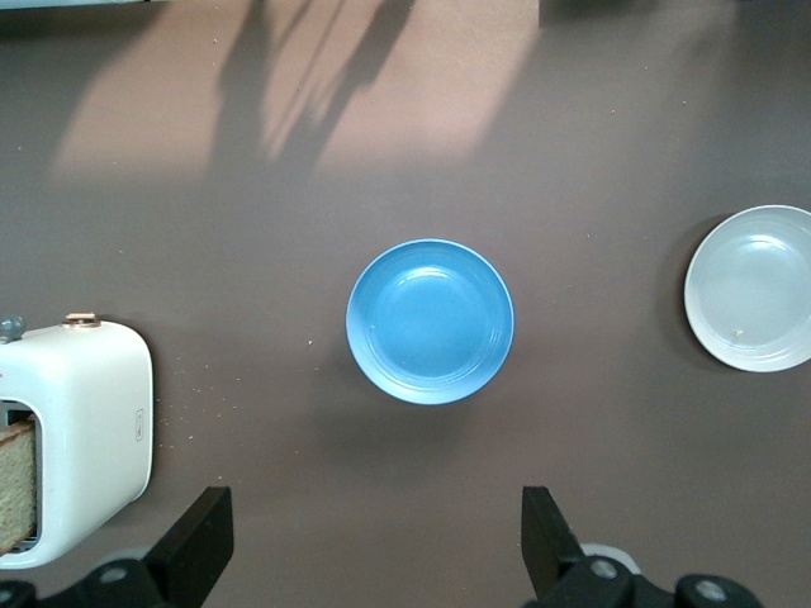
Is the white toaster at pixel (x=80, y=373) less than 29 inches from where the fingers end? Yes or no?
yes
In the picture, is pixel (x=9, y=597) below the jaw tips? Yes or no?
yes
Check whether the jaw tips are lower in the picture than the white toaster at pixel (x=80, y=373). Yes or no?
yes
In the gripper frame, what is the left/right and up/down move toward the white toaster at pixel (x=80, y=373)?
left 31.5 centimeters / down 2.8 centimeters
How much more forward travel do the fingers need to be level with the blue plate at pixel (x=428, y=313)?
approx. 44.0 centimeters
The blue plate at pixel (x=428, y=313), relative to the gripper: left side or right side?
right
